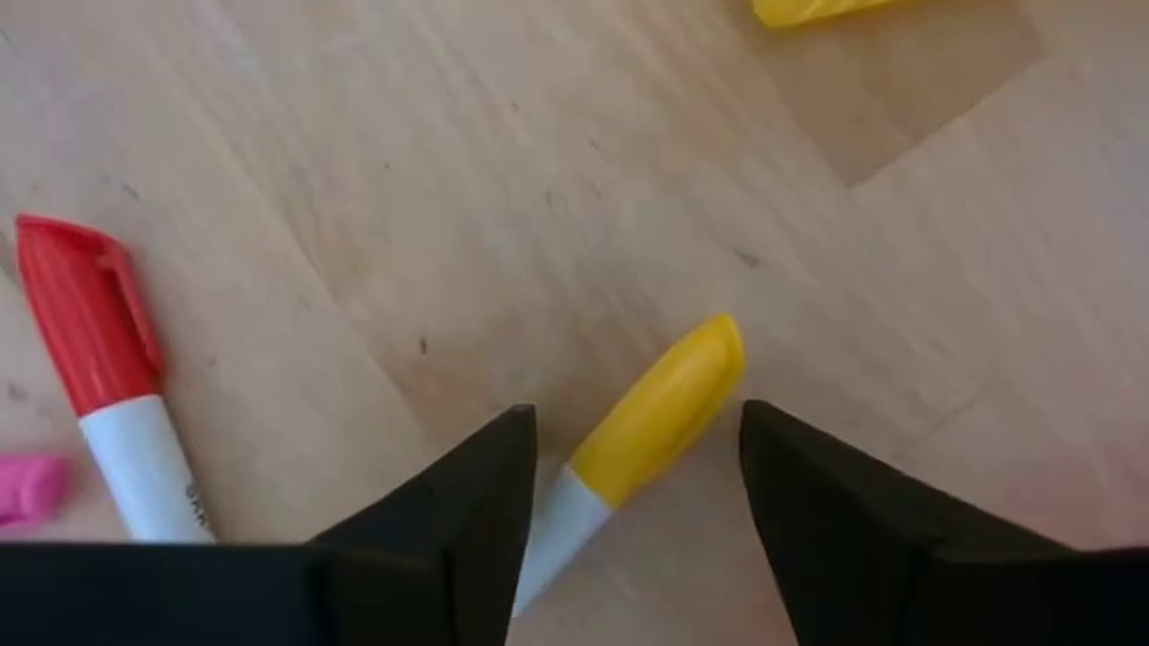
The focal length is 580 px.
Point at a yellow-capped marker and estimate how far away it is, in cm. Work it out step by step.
Pixel: (650, 422)
Endpoints: (589, 433), (641, 485)
Apparent size = sqrt((641 - 589)^2 + (485 - 433)^2) = 74 px
Physical size ≈ 1.4 cm
Distance from the camera = focal length * physical size / apparent size = 580 * 1.4 / 74 = 11.0 cm
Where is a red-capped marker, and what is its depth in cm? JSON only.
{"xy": [105, 374], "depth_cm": 10.5}
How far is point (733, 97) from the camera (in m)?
0.113
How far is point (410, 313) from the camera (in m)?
0.114
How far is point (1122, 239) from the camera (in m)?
0.112
